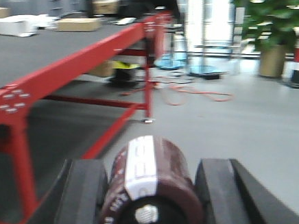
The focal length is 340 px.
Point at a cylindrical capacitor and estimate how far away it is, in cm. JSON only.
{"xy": [151, 201], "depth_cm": 9.5}
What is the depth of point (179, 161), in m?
0.115
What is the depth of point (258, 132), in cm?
233.9
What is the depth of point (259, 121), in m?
2.460
